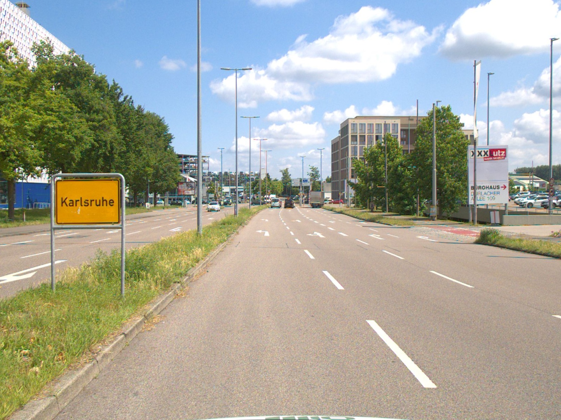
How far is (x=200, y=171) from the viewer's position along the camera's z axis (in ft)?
68.7

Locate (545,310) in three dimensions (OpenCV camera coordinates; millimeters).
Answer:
(3977, 1446, 8501)

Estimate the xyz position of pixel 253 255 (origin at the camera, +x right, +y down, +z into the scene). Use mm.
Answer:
(-795, 1297, 16868)

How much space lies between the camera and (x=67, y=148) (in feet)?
140

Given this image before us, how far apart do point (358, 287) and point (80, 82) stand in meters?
49.0

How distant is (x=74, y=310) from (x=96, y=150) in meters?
48.7

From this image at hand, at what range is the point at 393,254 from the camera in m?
18.2

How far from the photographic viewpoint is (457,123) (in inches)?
2054

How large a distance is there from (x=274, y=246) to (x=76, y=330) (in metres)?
15.9

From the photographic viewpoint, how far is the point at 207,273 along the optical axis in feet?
39.9

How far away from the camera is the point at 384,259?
1642 centimetres

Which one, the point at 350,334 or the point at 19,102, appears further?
the point at 19,102

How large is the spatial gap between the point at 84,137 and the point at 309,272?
113ft

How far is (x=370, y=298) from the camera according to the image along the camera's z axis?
30.4ft

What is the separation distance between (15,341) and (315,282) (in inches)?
272

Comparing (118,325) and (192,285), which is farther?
(192,285)

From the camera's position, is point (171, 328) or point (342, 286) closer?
point (171, 328)

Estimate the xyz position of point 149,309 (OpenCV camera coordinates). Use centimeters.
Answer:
(-166, 121, 720)

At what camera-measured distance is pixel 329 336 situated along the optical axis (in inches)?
251

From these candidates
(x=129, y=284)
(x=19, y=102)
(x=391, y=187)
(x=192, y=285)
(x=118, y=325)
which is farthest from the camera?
(x=391, y=187)

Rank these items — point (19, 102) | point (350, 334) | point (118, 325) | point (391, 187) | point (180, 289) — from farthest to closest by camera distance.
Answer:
1. point (391, 187)
2. point (19, 102)
3. point (180, 289)
4. point (350, 334)
5. point (118, 325)

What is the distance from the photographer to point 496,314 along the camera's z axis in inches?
316

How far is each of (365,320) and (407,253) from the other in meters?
11.9
